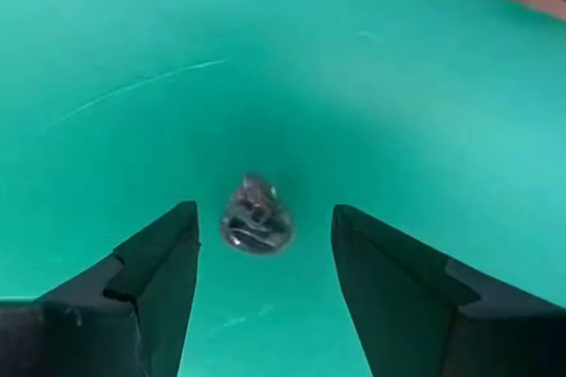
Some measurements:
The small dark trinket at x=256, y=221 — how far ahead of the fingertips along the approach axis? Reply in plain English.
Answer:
Approximately 0.7 inches.
